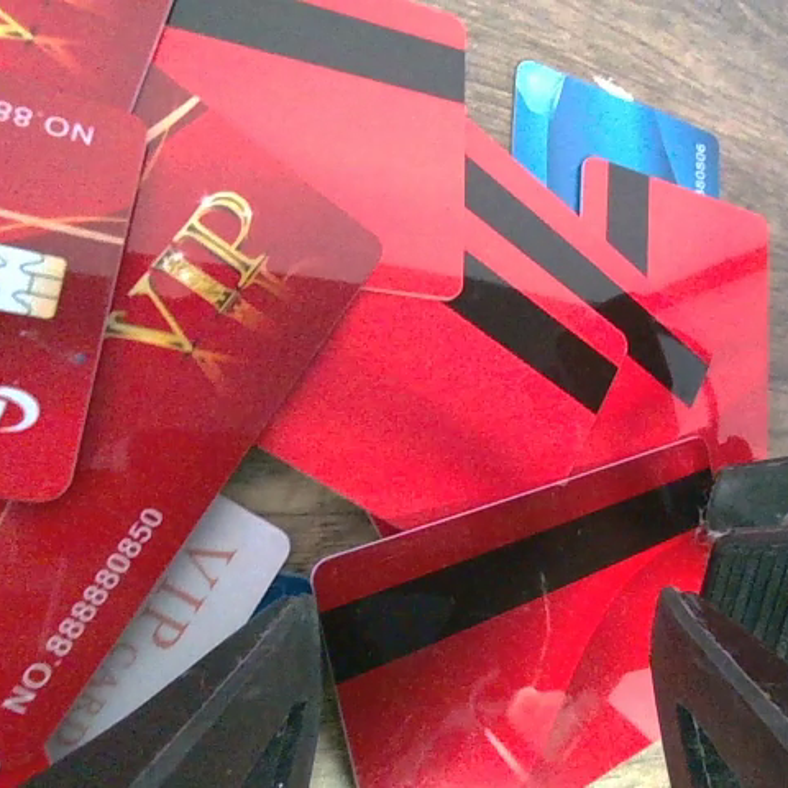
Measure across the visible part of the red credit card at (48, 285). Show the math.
Physical span ≈ 5.5 cm
Edge pixels: (48, 92), (48, 499)
Apparent span = 499 − 92 = 407 px
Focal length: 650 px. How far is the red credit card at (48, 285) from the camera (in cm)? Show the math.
Depth = focal length × physical span ÷ apparent span = 650 × 5.5 ÷ 407 = 8.8 cm
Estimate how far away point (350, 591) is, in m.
0.099
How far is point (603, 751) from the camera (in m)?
0.119
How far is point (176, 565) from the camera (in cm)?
9.1
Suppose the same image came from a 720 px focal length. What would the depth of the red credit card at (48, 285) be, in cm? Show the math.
Depth = focal length × physical span ÷ apparent span = 720 × 5.5 ÷ 407 = 9.7 cm
